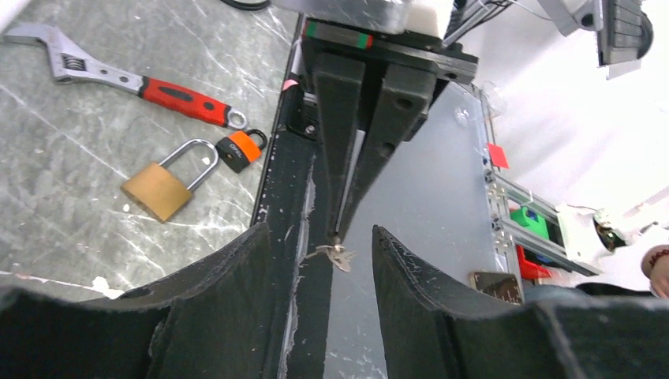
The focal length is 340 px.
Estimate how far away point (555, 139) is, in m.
1.41
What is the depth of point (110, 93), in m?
0.39
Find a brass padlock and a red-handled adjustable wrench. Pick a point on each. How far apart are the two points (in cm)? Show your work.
Brass padlock: at (158, 193), depth ≈ 36.2 cm
Red-handled adjustable wrench: at (77, 67), depth ≈ 36.7 cm
Difference across the image ≈ 16.5 cm
Depth difference = 36.7 − 36.2 = 0.5 cm
Total distance = √(difference across the image² + depth difference²) = √(16.5² + 0.5²) = 16.5 cm
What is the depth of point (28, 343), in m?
0.04
